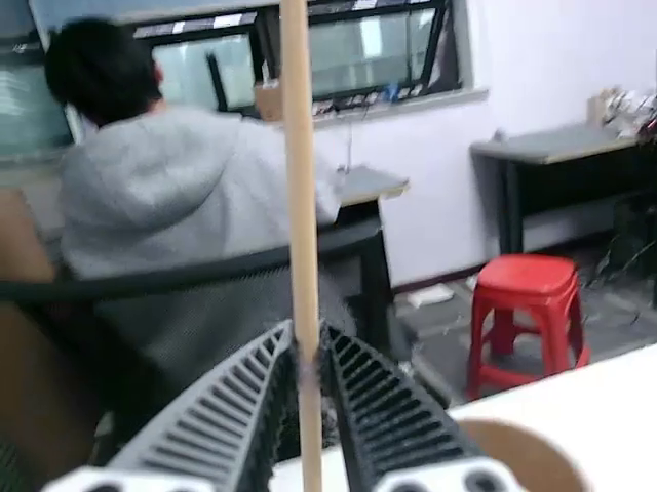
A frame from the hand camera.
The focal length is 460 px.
What depth does the camera see the chopstick located at column 298, row 155 at?
Answer: Approximately 10.9 cm.
Judging from the image, how far is the chopstick located at column 298, row 155 from the red stool located at column 530, row 309?
Answer: Approximately 137.1 cm.
Point column 178, row 415 or the red stool located at column 530, row 309: which one is farther away from the camera?
Answer: The red stool located at column 530, row 309.
